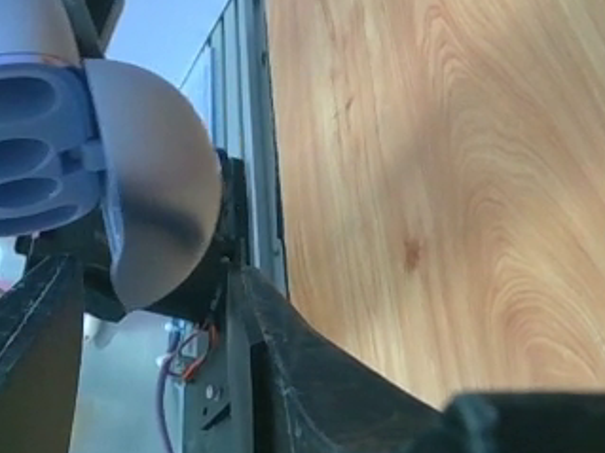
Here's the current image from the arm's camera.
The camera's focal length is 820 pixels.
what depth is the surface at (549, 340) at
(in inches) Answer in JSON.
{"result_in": 12.1}
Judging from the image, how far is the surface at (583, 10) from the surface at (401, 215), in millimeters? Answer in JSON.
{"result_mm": 129}
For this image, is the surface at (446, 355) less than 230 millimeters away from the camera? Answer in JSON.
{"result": false}
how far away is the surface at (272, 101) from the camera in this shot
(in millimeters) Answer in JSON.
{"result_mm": 625}
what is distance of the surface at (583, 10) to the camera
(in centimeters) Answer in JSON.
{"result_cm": 33.3}
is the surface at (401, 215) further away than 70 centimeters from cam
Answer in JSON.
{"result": false}
